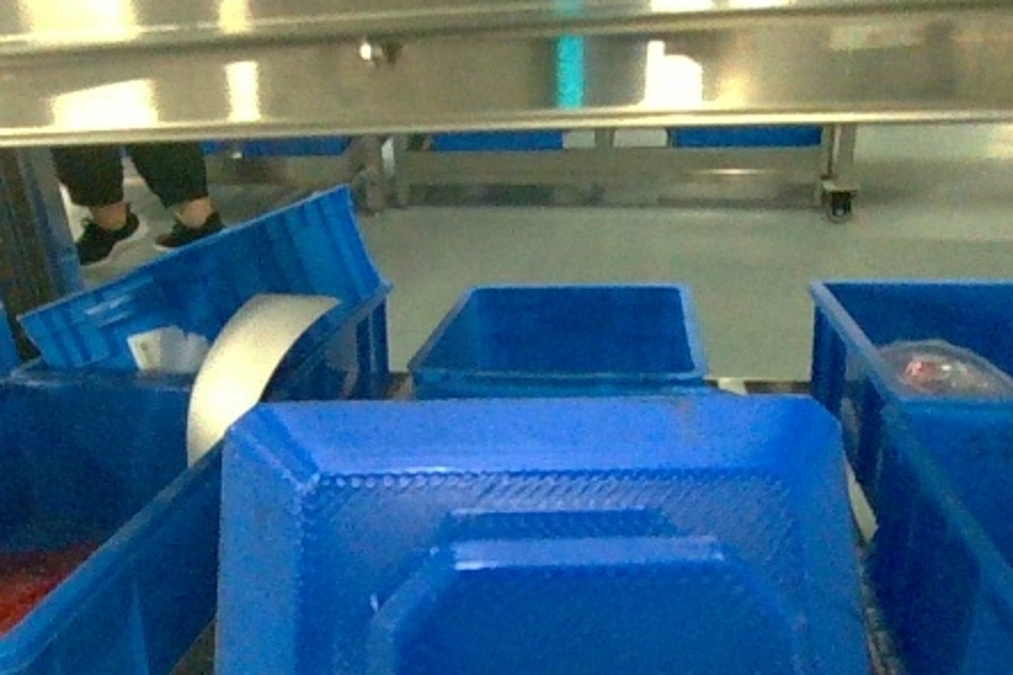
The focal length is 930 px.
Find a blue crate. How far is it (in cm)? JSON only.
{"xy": [529, 637], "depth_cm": 6.1}
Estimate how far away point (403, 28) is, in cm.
30.8
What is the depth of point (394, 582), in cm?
6.3
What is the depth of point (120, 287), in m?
0.996
